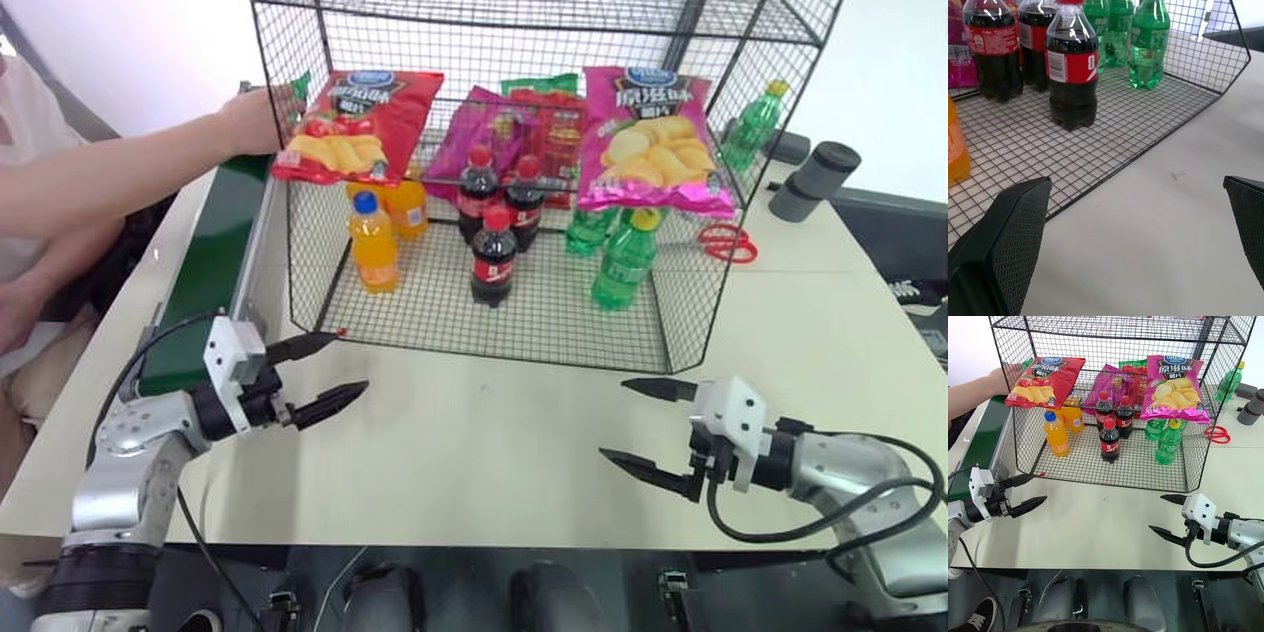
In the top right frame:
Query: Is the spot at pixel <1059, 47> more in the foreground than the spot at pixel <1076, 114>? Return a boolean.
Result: True
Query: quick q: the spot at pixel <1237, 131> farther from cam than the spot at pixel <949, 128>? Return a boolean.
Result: True
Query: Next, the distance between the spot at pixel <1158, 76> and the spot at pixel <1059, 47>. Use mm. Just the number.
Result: 217
